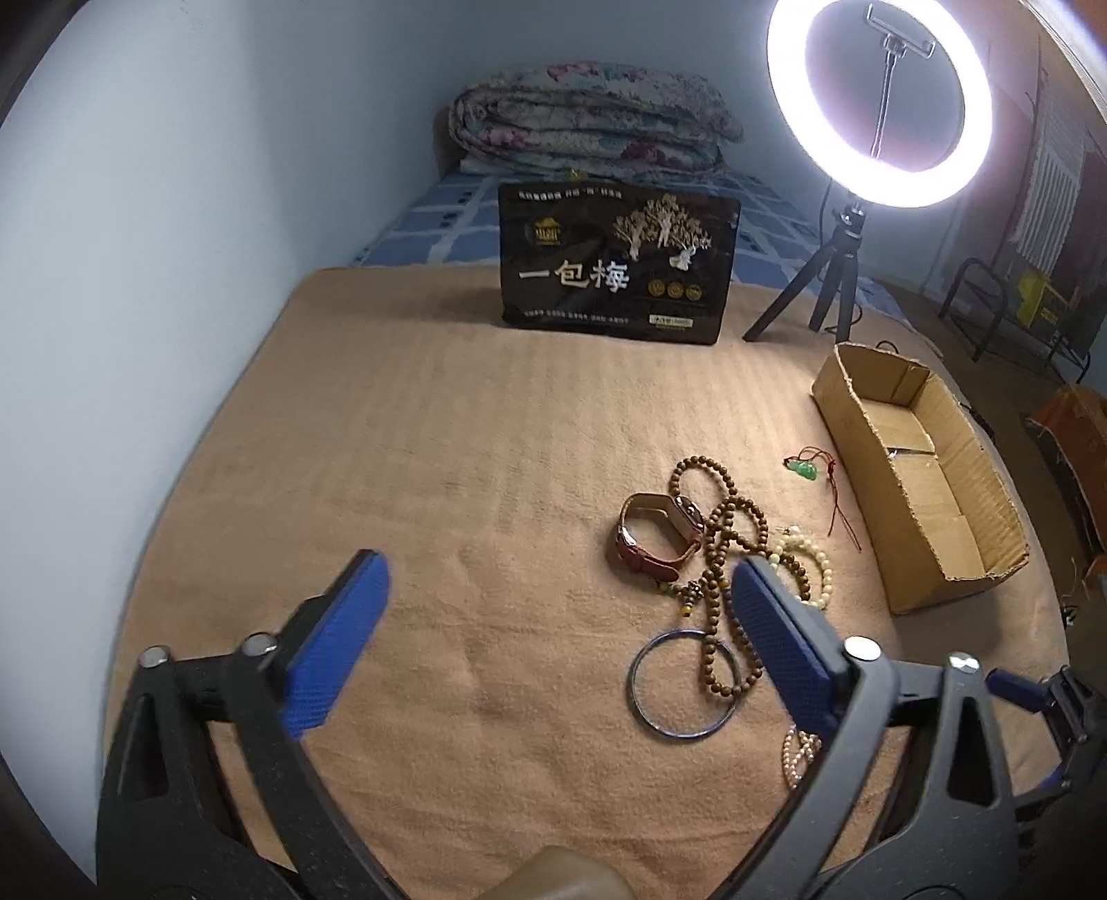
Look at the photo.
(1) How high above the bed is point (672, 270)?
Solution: About 7.3 centimeters
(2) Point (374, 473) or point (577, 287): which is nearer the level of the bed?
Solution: Point (374, 473)
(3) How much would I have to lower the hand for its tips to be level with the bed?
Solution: About 13.7 centimeters
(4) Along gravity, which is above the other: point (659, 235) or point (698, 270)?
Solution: Point (659, 235)
